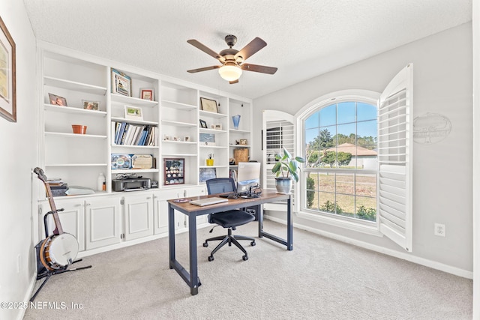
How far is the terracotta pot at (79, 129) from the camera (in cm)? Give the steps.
Endpoints: (71, 126), (87, 128)
Actual size: about 19.6 cm
Size in the image = sqrt((87 - 71)^2 + (128 - 126)^2) = 16 px
Focal length: about 230 px
Depth = focal length * actual size / size in the image = 230 * 19.6 / 16 = 281.8 cm
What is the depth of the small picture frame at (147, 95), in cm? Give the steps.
Endpoints: (140, 94), (154, 94)
Actual size: about 22.2 cm
Size in the image = 154 - 140 = 14 px
Depth = focal length * actual size / size in the image = 230 * 22.2 / 14 = 364.7 cm
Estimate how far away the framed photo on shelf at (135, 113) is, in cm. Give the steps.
Endpoints: (124, 113), (142, 113)
Actual size: about 27.5 cm
Size in the image = 142 - 124 = 18 px
Depth = focal length * actual size / size in the image = 230 * 27.5 / 18 = 351.4 cm
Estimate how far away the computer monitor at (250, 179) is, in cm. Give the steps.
Endpoints: (246, 162), (246, 191)
Actual size: about 36.6 cm
Size in the image = 191 - 162 = 29 px
Depth = focal length * actual size / size in the image = 230 * 36.6 / 29 = 290.3 cm
